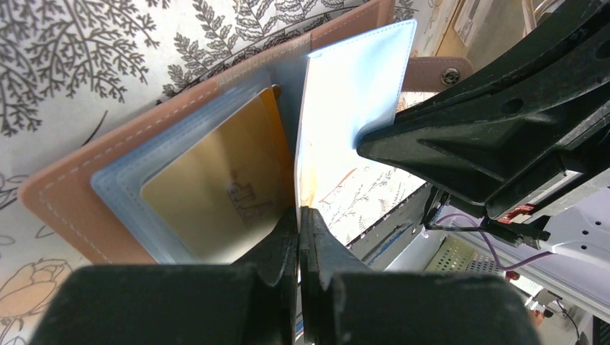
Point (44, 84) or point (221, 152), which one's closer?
point (44, 84)
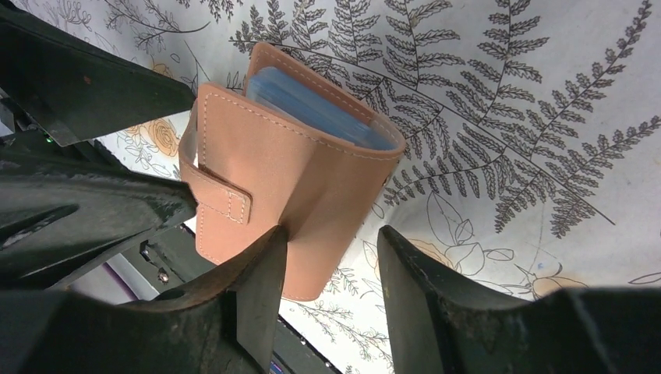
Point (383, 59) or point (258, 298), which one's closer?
point (258, 298)
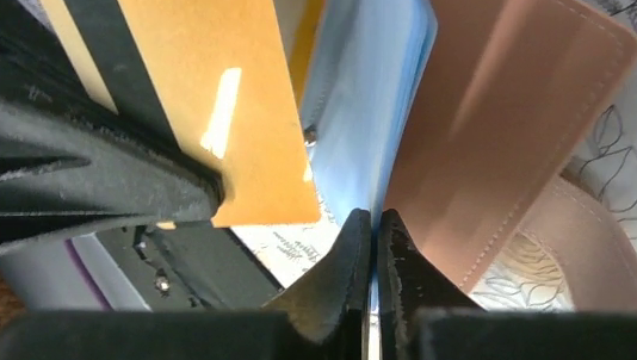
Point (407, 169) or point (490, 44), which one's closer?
point (490, 44)
